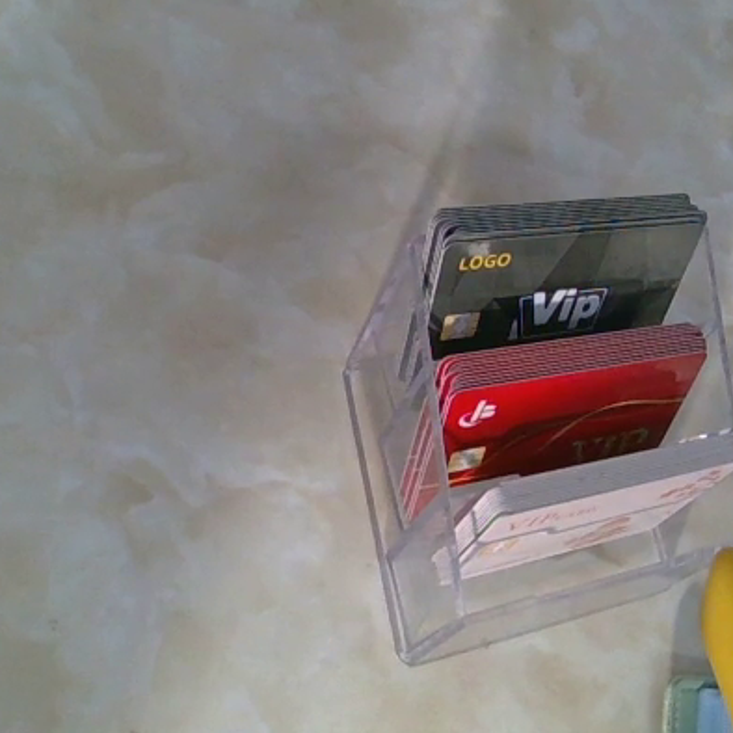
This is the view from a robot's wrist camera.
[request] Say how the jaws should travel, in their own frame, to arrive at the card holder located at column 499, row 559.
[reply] 49mm right, 92mm down, 98mm forward
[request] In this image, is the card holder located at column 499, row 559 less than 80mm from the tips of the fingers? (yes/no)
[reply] No
